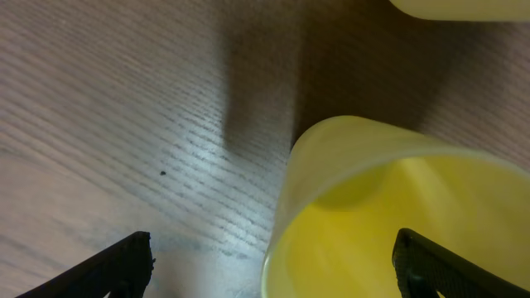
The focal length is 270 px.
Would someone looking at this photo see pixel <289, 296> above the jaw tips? No.
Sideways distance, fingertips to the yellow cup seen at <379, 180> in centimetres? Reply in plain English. Measured sideways from the fingers, the position of the yellow cup seen at <379, 180> is 6.3 centimeters right.
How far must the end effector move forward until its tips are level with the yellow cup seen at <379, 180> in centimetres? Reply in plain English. The remaining forward travel before the fingers are even with the yellow cup seen at <379, 180> is 5.5 centimeters.
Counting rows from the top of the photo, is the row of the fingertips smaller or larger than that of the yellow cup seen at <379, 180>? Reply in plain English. The row number is larger for the fingertips.
